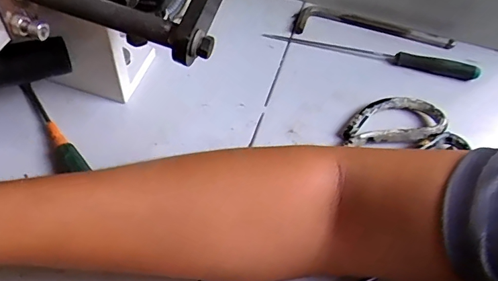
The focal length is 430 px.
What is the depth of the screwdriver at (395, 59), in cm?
46.6
